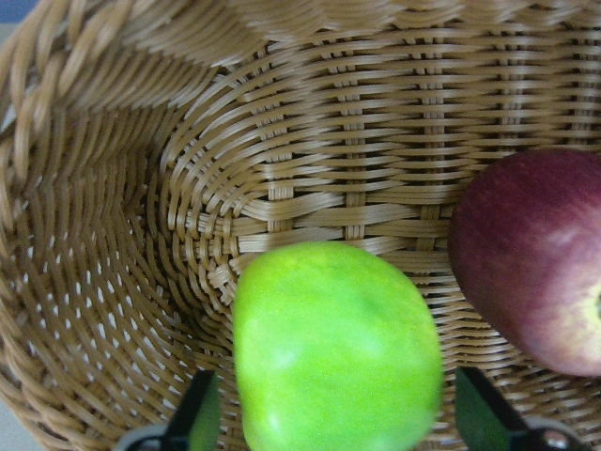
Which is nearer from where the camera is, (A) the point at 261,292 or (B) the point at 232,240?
(A) the point at 261,292

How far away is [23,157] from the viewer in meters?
0.110

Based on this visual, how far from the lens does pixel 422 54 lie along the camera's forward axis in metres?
0.171

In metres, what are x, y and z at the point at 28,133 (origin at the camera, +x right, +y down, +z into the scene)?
(-0.069, -0.022, 0.107)

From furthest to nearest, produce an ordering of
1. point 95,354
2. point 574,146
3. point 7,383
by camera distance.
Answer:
point 574,146 → point 95,354 → point 7,383

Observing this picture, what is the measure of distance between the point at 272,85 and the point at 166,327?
116 mm

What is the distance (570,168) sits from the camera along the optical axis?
0.476ft

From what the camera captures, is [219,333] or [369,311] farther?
[219,333]

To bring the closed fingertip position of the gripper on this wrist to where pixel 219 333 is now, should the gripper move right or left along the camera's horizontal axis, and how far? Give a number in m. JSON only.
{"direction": "left", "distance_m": 0.052}

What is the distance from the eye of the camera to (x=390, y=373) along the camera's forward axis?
0.139 m

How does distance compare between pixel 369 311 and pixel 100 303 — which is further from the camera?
pixel 100 303

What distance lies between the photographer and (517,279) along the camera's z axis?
0.471ft

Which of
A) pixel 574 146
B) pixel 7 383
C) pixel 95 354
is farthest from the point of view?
pixel 574 146

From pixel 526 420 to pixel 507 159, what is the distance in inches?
3.80

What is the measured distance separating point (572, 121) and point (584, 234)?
0.074 metres

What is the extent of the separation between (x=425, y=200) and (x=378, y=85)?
0.054m

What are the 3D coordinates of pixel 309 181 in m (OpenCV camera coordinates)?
(0.001, -0.017, 0.182)

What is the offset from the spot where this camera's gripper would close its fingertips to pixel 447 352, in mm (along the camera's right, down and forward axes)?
(63, 8, 66)

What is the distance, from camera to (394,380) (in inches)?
5.46

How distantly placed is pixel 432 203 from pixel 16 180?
153mm

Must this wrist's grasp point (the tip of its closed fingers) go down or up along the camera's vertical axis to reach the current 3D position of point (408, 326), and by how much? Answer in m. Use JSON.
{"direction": "up", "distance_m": 0.025}

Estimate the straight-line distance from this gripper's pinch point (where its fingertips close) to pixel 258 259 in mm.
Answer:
54

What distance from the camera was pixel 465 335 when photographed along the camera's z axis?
22.2 cm

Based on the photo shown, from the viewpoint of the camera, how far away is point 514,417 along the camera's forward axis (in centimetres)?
11.6

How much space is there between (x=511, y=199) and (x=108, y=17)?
13.3cm

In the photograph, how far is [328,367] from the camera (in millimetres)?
137

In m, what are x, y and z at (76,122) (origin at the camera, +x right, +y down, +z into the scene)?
(-0.065, -0.028, 0.123)
